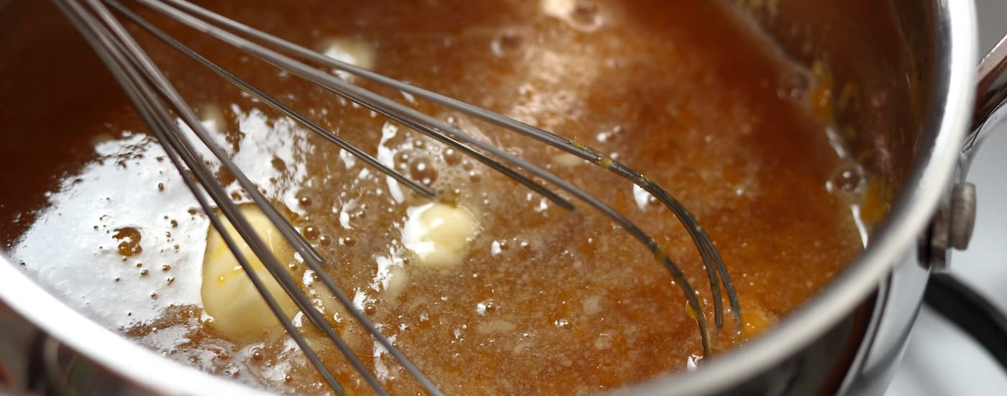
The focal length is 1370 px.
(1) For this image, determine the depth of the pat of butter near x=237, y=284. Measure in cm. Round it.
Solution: around 25cm
